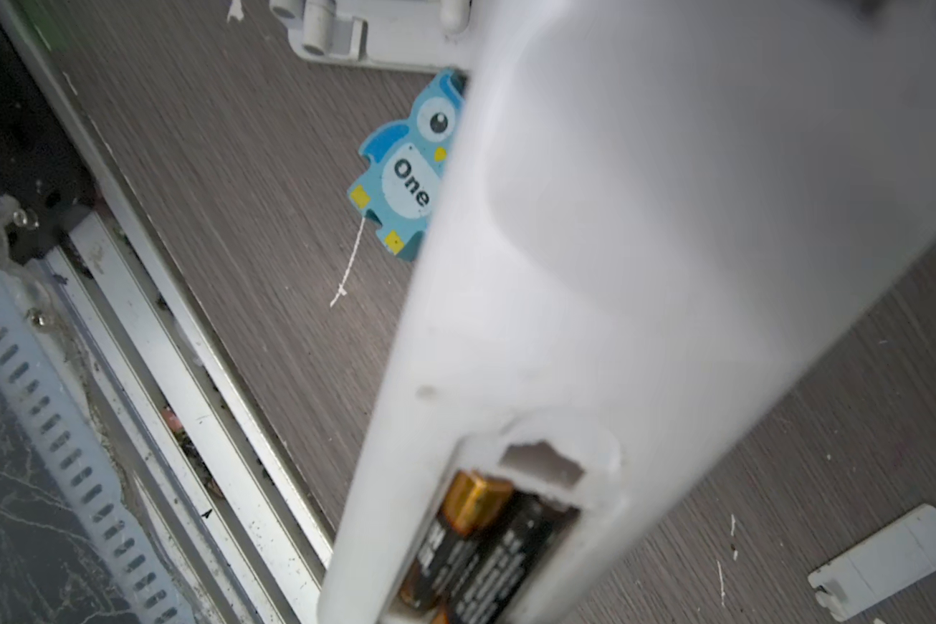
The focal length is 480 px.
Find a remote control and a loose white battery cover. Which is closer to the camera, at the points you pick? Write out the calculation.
Remote control: at (608, 246), depth ~ 4.7 cm
Loose white battery cover: at (887, 563), depth ~ 21.3 cm
Depths: 4.7 < 21.3
Answer: remote control
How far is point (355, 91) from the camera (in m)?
0.234
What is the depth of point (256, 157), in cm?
24.5
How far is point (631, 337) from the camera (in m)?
0.052
